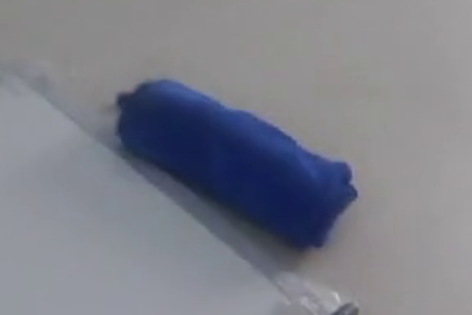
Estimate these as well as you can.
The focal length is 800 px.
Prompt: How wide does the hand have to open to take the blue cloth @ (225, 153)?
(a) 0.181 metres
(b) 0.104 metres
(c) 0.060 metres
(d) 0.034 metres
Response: (c) 0.060 metres

